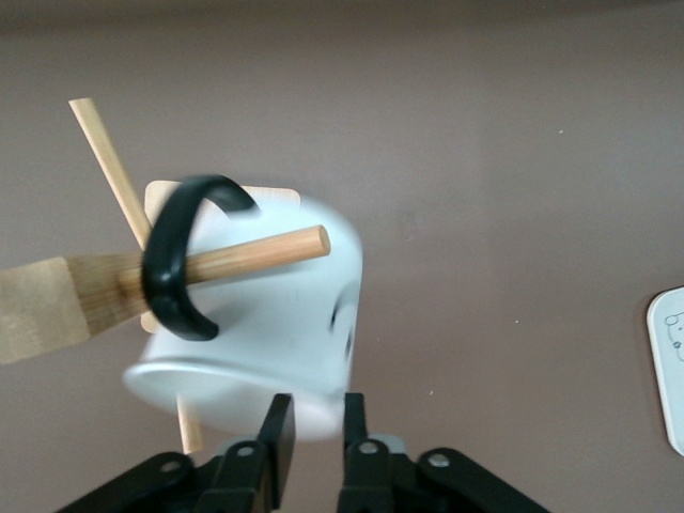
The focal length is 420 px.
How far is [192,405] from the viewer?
0.619ft

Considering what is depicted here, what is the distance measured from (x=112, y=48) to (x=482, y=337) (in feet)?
1.677

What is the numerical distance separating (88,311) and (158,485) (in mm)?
56

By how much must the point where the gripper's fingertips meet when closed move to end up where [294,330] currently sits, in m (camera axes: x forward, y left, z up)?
(0.002, 0.010, 0.034)

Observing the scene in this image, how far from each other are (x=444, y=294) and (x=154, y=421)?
13.75 inches

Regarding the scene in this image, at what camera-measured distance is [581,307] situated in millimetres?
502

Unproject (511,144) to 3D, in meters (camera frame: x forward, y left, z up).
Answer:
(0.482, -0.194, 0.136)

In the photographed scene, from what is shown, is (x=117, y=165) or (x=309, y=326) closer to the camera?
(x=309, y=326)

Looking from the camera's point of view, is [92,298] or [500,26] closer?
[92,298]

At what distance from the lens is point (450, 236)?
0.477m

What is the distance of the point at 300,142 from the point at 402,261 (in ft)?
0.568

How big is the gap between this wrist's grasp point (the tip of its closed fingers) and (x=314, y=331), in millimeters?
34

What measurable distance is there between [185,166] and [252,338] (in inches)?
13.18

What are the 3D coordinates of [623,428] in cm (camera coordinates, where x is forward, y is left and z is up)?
(51.5, -34.9, -21.0)

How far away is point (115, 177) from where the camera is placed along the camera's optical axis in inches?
8.13

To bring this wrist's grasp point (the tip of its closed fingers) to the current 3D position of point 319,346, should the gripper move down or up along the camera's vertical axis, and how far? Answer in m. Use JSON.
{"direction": "up", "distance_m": 0.027}

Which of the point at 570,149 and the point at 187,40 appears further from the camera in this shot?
the point at 570,149

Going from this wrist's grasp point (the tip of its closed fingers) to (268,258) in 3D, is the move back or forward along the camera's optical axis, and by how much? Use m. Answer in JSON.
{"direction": "back", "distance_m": 0.034}

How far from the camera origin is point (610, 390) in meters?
0.511

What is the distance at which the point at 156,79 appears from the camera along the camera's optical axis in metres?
0.431

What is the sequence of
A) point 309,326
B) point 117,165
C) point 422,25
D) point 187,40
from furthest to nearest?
point 422,25
point 187,40
point 117,165
point 309,326

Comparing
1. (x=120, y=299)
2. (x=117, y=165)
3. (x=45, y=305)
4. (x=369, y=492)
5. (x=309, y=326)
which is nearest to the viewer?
(x=369, y=492)

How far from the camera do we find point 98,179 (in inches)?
16.83

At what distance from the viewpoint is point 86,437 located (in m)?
0.436

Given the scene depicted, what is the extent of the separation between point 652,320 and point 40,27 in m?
0.759

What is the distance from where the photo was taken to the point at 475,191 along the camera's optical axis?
0.479 m

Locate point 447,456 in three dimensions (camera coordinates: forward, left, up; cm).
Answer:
(11.0, -2.7, -5.2)
